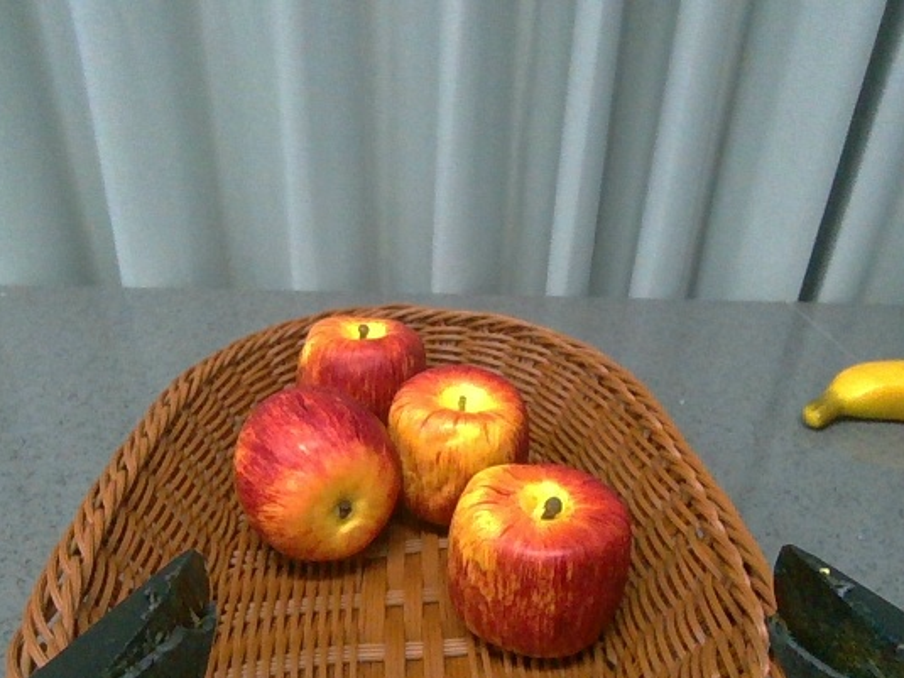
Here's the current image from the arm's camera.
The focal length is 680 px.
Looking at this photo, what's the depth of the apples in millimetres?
229 millimetres.
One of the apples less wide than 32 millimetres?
No.
